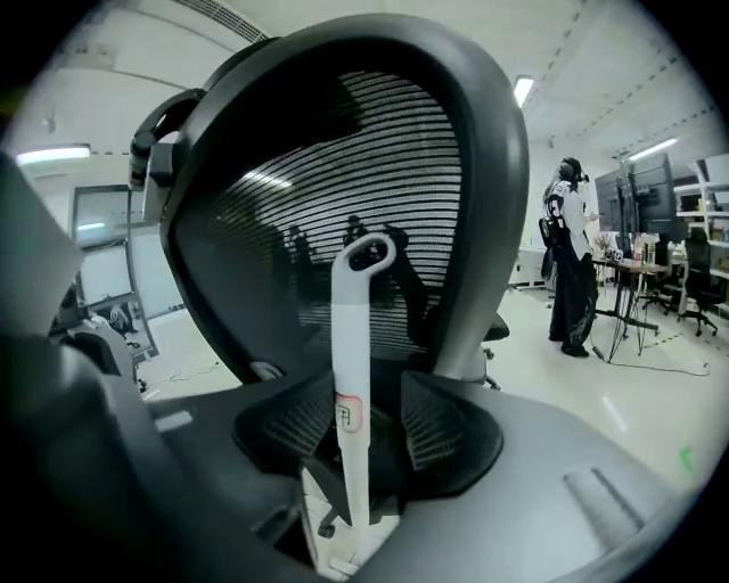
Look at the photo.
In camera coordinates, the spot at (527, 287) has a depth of 8.5 feet.
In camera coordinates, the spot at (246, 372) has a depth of 1.0 feet.
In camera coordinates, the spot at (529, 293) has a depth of 8.0 feet.
